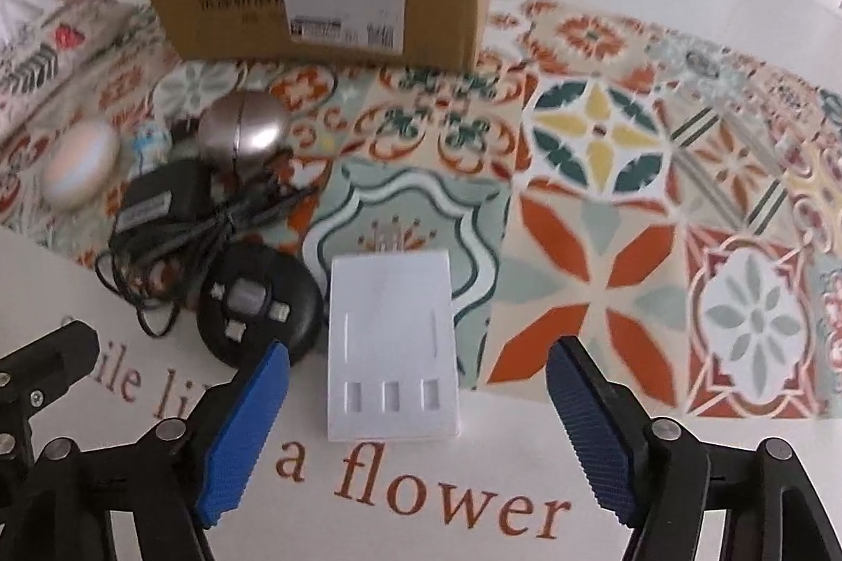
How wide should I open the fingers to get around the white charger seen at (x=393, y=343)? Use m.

Just about 0.048 m.

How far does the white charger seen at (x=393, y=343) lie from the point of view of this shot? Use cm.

It's 15.7 cm away.

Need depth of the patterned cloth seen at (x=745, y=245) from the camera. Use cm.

Close to 18.2 cm.

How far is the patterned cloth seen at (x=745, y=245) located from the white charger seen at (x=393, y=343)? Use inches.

I'd say 7.5 in.

